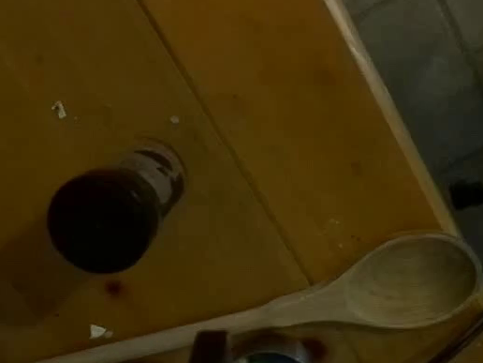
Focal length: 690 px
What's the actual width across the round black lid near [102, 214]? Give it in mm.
43 millimetres
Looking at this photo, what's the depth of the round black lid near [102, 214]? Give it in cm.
27.9 centimetres
